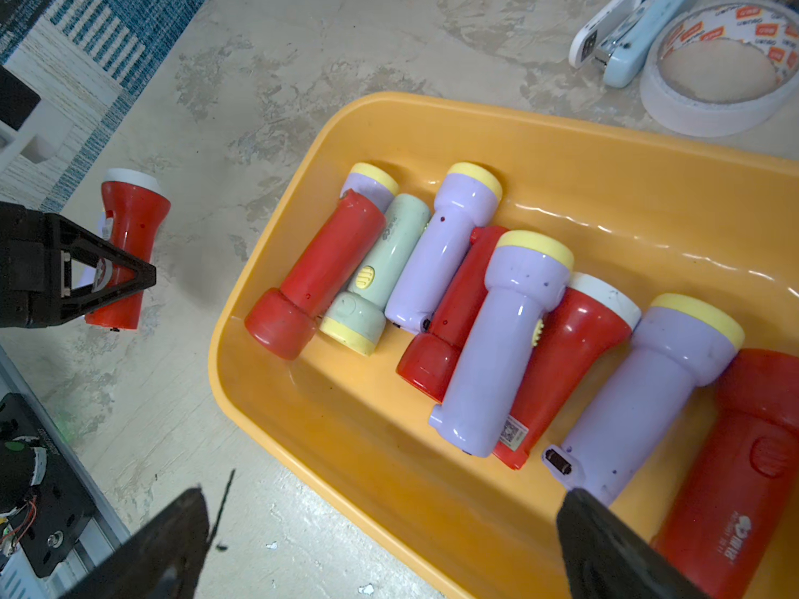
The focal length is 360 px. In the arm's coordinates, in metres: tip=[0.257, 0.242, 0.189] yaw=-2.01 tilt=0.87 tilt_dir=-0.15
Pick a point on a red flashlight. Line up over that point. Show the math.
Red flashlight: at (781, 400)
Spot straight below the gripper: (466, 480)
Error right in the image ~ 0.159 m
Error up in the image ~ 0.039 m
Image right, in the arm's axes = (cos(yaw), sin(yaw)) = (cos(-2.01), sin(-2.01)) = (-0.425, -0.905)
Image up, in the arm's axes = (-sin(yaw), cos(yaw)) = (0.905, -0.425)
Move = error right * image right + error up * image up = 0.159 * (-0.425, -0.905) + 0.039 * (0.905, -0.425) = (-0.032, -0.160) m
Target = tip + move = (0.257, 0.242) + (-0.032, -0.160) = (0.225, 0.082) m
Distance to move = sqrt((-0.032)**2 + (-0.160)**2) = 0.163 m
Lined up to begin with (within 0.02 m)? 0.163 >= 0.02, so no
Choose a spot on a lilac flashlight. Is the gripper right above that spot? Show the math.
Lilac flashlight: at (529, 267)
Spot straight below the gripper: (466, 480)
Error right in the image ~ 0.051 m
Error up in the image ~ 0.109 m
Image right, in the arm's axes = (cos(yaw), sin(yaw)) = (cos(-2.01), sin(-2.01)) = (-0.425, -0.905)
Image up, in the arm's axes = (-sin(yaw), cos(yaw)) = (0.905, -0.425)
Move = error right * image right + error up * image up = 0.051 * (-0.425, -0.905) + 0.109 * (0.905, -0.425) = (0.077, -0.092) m
Target = tip + move = (0.257, 0.242) + (0.077, -0.092) = (0.334, 0.150) m
Distance to move = sqrt(0.077**2 + (-0.092)**2) = 0.120 m
Lined up (within 0.02 m)? 0.120 >= 0.02, so no
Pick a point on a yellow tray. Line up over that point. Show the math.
Yellow tray: at (777, 238)
Spot straight below the gripper: (466, 480)
Error right in the image ~ 0.186 m
Error up in the image ~ 0.123 m
Image right, in the arm's axes = (cos(yaw), sin(yaw)) = (cos(-2.01), sin(-2.01)) = (-0.425, -0.905)
Image up, in the arm's axes = (-sin(yaw), cos(yaw)) = (0.905, -0.425)
Move = error right * image right + error up * image up = 0.186 * (-0.425, -0.905) + 0.123 * (0.905, -0.425) = (0.032, -0.221) m
Target = tip + move = (0.257, 0.242) + (0.032, -0.221) = (0.289, 0.021) m
Distance to move = sqrt(0.032**2 + (-0.221)**2) = 0.223 m
Lined up to begin with (within 0.02 m)? 0.223 >= 0.02, so no
